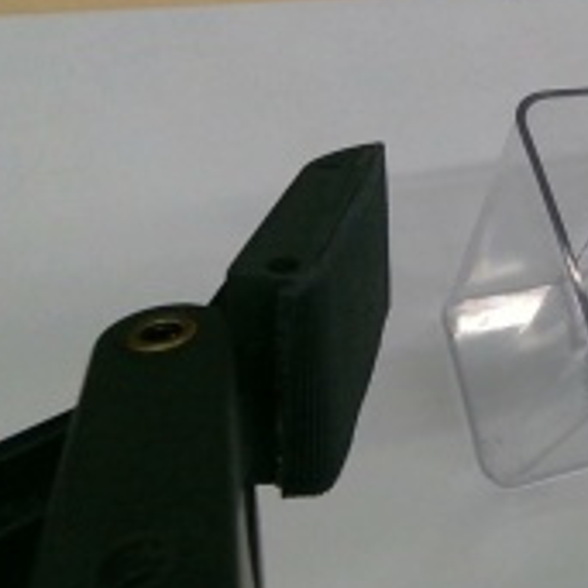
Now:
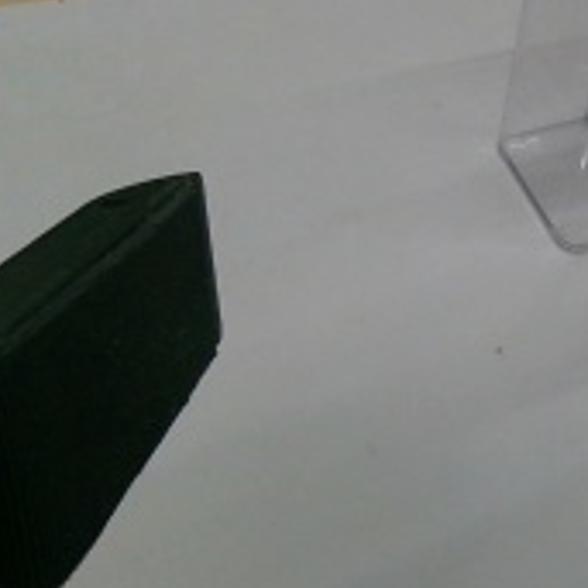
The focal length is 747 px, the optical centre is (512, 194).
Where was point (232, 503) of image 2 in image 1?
out of view
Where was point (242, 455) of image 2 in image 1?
out of view
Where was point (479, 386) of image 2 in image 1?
out of view
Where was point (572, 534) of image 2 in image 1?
out of view
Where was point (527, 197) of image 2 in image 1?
[464, 391]
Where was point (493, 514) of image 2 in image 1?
out of view
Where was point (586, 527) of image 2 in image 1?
out of view
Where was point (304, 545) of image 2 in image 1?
out of view
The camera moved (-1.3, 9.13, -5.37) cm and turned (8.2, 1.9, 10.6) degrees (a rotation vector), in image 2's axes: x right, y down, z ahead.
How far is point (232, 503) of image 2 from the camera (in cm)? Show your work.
Match in image 1: out of view, so can't triangulate
Depth ≈ 18.3 cm
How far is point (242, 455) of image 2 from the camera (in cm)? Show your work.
Match in image 1: out of view, so can't triangulate
Depth ≈ 19.2 cm
